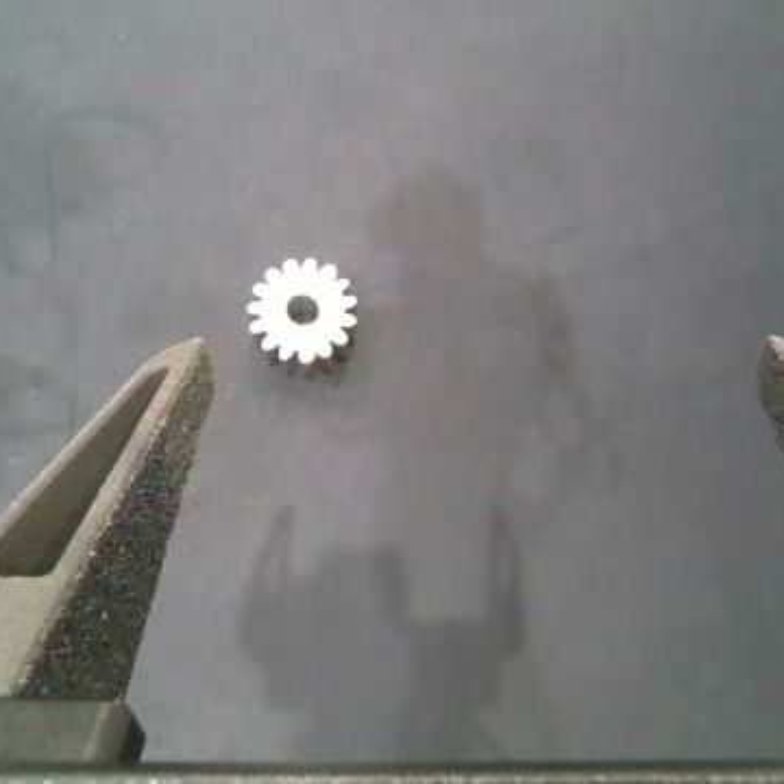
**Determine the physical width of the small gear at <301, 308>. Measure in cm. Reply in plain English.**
The small gear at <301, 308> measures 4.8 cm across.

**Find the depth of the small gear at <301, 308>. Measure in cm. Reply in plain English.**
The depth at the small gear at <301, 308> is 34.9 cm.

